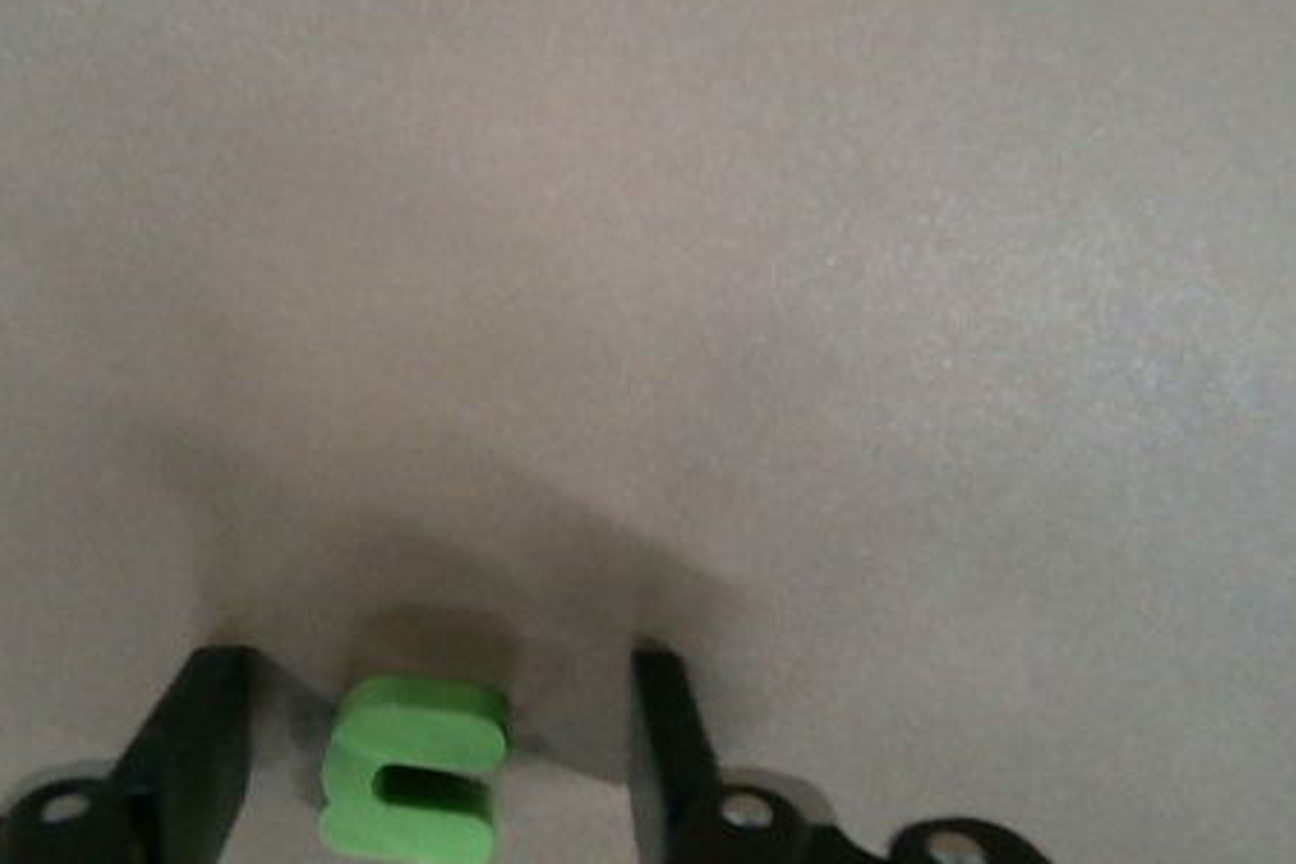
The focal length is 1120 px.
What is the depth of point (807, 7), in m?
0.14
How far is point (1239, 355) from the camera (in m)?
0.14
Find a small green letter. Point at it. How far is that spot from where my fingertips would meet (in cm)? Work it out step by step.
Where the fingertips would meet: pixel (431, 745), depth: about 16.4 cm
Small green letter: pixel (413, 741), depth: about 14.5 cm
Ahead = object depth - fingertip depth = 14.5 - 16.4 = -1.9 cm
Right of the fingertips: about -0.1 cm
Down from the fingertips: about -0.8 cm
Distance = sqrt(ahead^2 + right^2 + down^2) = sqrt((-1.9)^2 + (-0.1)^2 + (-0.8)^2) = 2.1 cm
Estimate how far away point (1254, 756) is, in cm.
15.0
